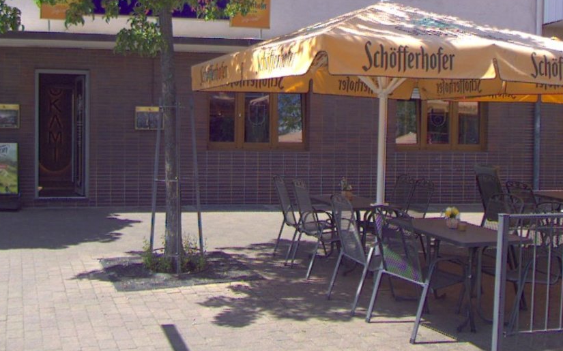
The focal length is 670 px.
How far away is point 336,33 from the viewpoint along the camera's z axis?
4.72 metres

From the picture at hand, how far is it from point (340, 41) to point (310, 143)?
8016 mm

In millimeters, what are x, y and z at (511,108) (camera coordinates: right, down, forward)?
(4565, -1314, 13946)

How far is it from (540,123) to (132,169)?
8294 mm

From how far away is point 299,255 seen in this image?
7.69 metres

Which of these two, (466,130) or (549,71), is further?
(466,130)

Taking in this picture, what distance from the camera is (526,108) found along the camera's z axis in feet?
46.0

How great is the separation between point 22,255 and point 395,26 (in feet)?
15.6

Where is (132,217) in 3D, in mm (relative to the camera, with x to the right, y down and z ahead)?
(-2270, 611, 10086)

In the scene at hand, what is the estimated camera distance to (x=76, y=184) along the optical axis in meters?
12.0

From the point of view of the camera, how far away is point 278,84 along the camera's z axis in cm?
785

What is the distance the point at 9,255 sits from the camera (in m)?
7.28

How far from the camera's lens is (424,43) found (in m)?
5.07

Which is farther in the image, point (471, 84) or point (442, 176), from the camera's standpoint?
point (442, 176)

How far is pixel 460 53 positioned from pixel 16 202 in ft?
27.6

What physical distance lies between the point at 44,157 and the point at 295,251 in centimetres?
893

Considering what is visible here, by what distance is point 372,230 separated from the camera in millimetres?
6697

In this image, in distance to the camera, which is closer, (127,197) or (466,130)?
(127,197)

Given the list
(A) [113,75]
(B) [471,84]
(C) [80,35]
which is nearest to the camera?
(B) [471,84]

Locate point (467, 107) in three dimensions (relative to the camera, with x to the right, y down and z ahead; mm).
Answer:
(3801, -1360, 14271)

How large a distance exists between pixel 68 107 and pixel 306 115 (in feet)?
14.7

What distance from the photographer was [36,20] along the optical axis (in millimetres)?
11185

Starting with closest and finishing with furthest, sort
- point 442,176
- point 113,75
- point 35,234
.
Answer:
1. point 35,234
2. point 113,75
3. point 442,176
